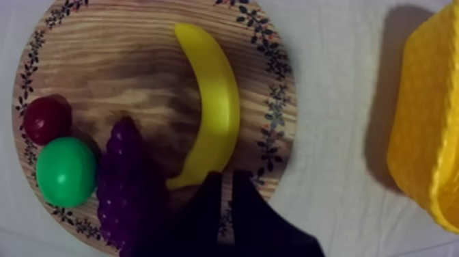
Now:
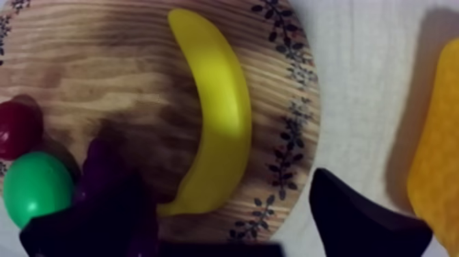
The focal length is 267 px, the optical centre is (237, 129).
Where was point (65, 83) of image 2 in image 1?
[92, 84]
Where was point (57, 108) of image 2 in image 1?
[84, 104]
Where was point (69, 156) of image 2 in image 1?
[93, 143]
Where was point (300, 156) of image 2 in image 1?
[283, 133]
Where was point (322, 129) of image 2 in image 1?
[300, 111]
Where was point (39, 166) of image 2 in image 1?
[69, 145]
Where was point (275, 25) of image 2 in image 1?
[255, 31]
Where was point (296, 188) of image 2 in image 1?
[281, 160]
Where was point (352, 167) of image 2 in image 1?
[332, 145]
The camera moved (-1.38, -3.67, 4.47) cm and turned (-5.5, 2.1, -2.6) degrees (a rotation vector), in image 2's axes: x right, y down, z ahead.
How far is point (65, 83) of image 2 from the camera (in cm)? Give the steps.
Match in image 1: (92, 84)
Lens distortion: too large to triangulate
Depth ≈ 17.4 cm
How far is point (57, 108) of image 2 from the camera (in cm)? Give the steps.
Match in image 1: (84, 104)
Lens distortion: too large to triangulate
Depth ≈ 17.7 cm
